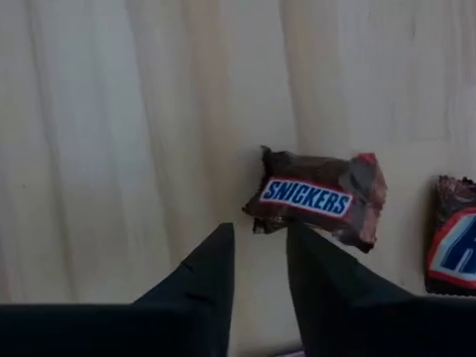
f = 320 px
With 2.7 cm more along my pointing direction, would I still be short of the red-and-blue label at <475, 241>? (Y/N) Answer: N
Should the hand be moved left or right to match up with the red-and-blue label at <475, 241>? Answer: right
